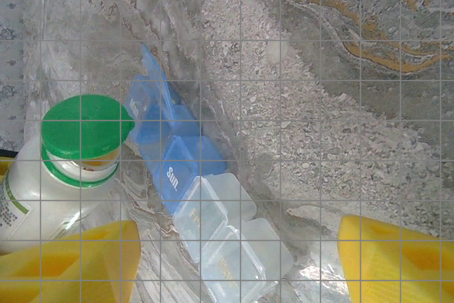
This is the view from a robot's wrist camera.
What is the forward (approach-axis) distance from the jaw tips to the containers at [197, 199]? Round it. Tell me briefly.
The containers at [197, 199]: 0.05 meters.
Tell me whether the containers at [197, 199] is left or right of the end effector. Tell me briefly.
Left, no doubt.
